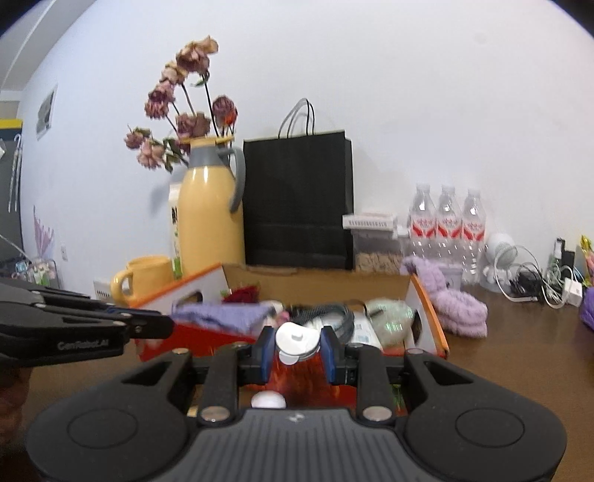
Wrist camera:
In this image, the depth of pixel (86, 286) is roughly 1187 mm.
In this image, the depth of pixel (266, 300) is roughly 477 mm.
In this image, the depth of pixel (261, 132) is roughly 689 mm.
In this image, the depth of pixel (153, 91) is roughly 467 mm.
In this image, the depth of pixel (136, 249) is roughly 963 mm.
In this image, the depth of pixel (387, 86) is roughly 552 mm.
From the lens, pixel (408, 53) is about 505 mm away.
